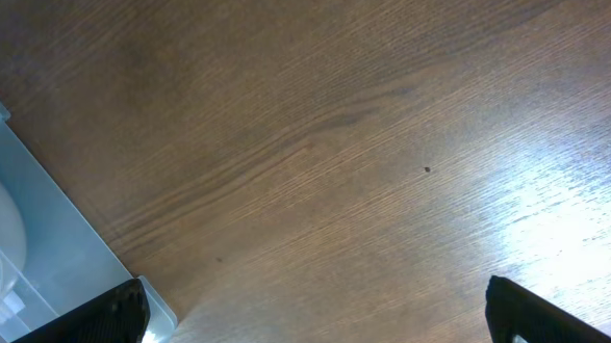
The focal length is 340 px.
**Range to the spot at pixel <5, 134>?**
34.0 centimetres

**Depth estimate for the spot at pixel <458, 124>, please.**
29.0 centimetres

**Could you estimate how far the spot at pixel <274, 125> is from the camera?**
30.8 centimetres

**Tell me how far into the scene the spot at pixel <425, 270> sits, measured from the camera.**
32.4 centimetres

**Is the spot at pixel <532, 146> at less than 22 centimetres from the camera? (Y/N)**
N

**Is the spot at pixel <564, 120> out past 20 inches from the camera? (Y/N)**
N

